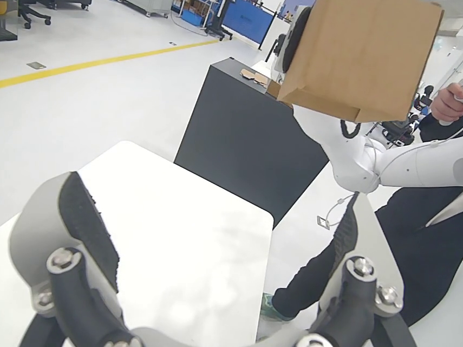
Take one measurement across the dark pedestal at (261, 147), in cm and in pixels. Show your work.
Physical size ≈ 70.8 cm
Endpoints: (195, 104), (312, 180)
Size in the image = √((312 − 195)² + (180 − 104)²) = 140 px
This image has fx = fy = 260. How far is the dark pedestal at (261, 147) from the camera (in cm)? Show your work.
Depth = focal length × physical size / size in the image = 260 × 70.8 / 140 = 131.5 cm
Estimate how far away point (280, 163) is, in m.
1.32
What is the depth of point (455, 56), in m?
5.53
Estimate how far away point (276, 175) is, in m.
1.36
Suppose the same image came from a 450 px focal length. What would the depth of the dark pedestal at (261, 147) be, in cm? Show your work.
Depth = focal length × physical size / size in the image = 450 × 70.8 / 140 = 227.6 cm
